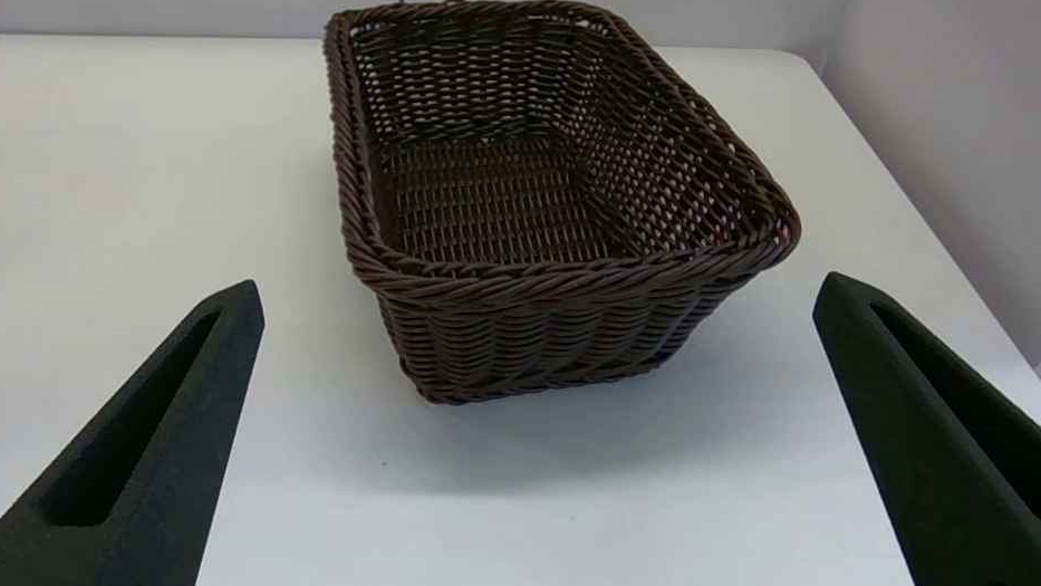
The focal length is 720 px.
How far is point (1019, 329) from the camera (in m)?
0.476
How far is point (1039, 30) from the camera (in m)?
0.468
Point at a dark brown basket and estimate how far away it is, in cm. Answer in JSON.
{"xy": [566, 210], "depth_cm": 49.9}
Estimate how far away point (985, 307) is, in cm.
45.4
